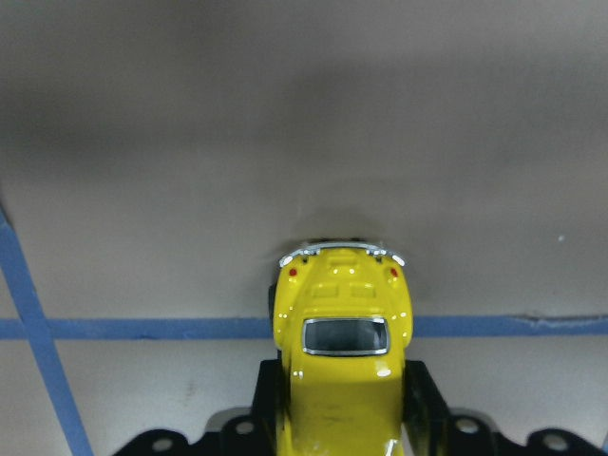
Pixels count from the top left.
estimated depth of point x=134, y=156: 5.8 in.
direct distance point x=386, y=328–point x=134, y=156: 3.9 in.
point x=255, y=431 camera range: 4.3 in.
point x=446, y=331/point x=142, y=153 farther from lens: Point x=446, y=331.
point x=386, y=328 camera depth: 5.2 in.
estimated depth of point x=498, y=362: 7.4 in.
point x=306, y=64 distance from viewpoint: 5.3 in.
